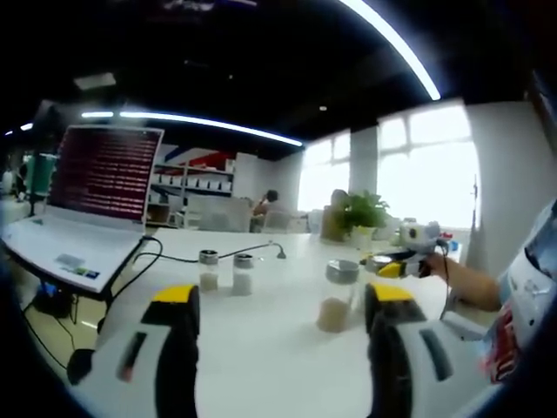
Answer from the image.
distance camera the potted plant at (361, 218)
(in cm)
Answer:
108.3 cm
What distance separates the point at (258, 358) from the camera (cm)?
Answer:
18.2 cm
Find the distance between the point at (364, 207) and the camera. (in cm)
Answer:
109.0 cm
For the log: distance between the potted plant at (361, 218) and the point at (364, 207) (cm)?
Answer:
7.0 cm
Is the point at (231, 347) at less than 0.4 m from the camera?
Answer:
yep
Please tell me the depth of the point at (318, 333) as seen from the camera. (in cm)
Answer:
25.0 cm
